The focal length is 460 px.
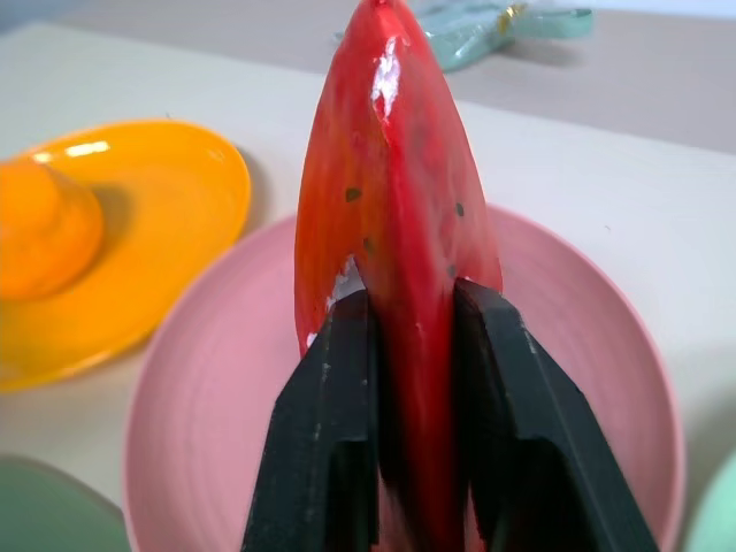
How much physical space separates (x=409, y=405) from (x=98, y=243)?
238 mm

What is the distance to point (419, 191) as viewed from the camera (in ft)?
0.244

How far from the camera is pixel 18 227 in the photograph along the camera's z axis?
0.225 meters

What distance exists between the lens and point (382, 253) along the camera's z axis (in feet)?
0.247

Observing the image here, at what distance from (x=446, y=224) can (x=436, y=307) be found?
18 mm

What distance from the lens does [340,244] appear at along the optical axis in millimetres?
90

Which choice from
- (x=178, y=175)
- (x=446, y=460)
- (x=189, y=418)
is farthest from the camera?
(x=178, y=175)

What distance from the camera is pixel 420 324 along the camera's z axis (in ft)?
0.232

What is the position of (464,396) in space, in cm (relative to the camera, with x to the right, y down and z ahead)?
(1.6, 2.0, 7.3)

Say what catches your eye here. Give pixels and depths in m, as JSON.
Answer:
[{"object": "red watermelon slice", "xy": [397, 174], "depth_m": 0.072}, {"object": "round orange fruit", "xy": [40, 230], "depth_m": 0.226}]

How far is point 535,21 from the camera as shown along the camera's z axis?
36.5 cm

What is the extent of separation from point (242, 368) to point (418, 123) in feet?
0.531

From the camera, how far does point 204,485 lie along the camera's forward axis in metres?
0.180

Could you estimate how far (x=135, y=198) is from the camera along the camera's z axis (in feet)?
0.996

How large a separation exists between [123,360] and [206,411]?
5.9 cm

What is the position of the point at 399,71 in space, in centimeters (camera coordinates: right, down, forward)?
(0.6, -3.5, 7.7)

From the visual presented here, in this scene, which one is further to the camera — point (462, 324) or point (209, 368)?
point (209, 368)

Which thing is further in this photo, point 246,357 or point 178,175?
point 178,175
